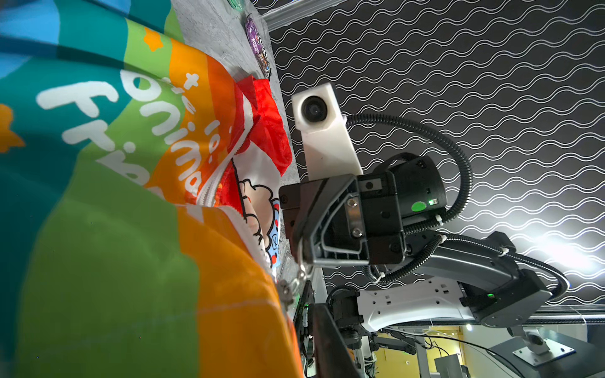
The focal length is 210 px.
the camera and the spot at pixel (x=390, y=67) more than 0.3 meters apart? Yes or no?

yes

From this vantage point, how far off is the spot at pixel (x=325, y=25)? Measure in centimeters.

roughly 65 centimeters

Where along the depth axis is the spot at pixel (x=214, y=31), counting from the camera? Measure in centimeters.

roughly 33 centimeters

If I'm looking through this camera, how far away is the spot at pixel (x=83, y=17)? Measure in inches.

roughly 4 inches

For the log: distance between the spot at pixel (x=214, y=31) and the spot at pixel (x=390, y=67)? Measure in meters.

roughly 0.51 meters

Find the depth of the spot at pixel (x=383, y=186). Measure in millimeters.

roughly 173 millimeters

